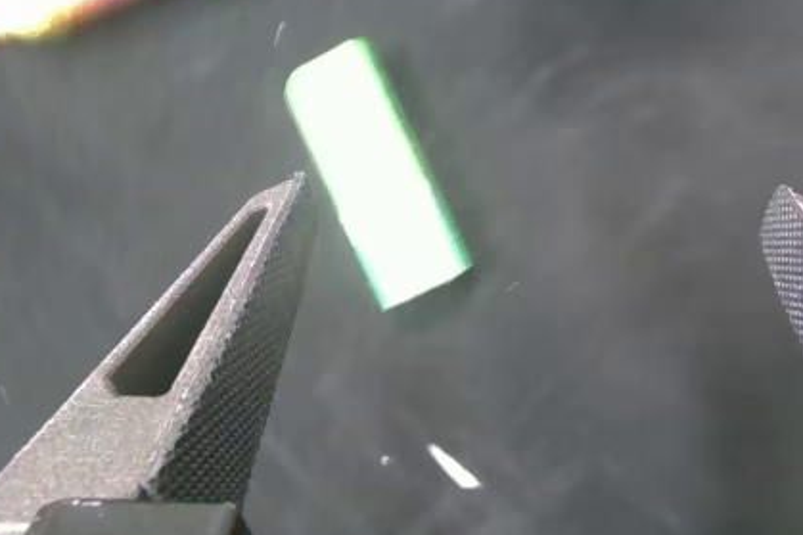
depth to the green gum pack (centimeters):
19.5
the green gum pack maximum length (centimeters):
8.2
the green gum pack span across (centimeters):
3.1
